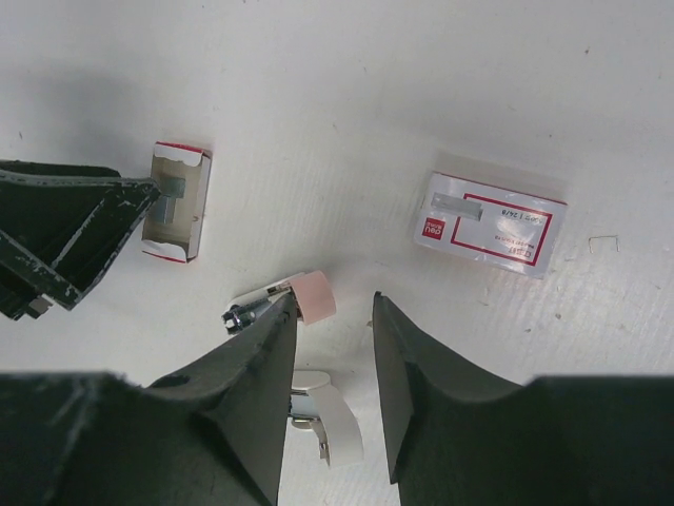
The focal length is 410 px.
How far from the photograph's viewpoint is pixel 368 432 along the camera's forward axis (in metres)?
0.249

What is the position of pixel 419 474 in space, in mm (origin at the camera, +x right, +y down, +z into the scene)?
(14, 38, 70)

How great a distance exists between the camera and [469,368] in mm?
83

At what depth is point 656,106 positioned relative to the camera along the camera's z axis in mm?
193

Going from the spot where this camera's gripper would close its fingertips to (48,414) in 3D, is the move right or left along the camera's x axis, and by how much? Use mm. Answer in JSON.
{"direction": "left", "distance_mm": 21}

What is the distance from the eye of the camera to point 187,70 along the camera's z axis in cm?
26.6

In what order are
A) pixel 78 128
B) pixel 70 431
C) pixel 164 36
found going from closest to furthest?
pixel 70 431, pixel 164 36, pixel 78 128

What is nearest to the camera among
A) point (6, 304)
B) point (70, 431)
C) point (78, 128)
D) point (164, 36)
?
point (70, 431)

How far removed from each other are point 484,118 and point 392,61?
60 mm

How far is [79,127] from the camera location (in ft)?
0.971

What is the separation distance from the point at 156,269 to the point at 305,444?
0.512ft

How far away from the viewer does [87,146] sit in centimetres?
29.5

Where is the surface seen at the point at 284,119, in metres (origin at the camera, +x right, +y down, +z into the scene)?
(-0.033, -0.083, 0.249)

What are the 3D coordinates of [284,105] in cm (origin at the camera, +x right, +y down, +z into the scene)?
(-3.3, -9.1, 24.8)

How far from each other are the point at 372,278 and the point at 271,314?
127 millimetres

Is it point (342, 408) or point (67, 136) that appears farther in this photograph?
point (67, 136)

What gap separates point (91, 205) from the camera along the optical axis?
21.3cm

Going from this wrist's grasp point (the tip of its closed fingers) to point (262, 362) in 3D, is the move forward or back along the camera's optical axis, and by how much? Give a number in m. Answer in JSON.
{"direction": "back", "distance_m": 0.062}

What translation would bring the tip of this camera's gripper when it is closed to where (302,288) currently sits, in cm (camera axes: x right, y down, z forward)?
(-1.5, -0.3, 3.6)

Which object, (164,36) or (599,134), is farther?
(164,36)

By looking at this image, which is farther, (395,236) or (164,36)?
(164,36)

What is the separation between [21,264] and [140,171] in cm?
12.0

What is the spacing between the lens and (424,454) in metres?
0.064

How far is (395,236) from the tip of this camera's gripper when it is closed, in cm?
9.6

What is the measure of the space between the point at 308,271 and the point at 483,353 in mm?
112

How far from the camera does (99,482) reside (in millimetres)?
33

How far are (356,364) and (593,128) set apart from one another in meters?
0.179
